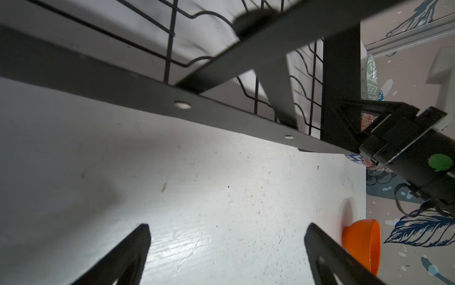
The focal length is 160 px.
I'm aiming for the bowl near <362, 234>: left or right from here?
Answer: The bowl near <362, 234>? right.
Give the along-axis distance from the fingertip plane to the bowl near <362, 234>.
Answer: About 159 millimeters, forward only.
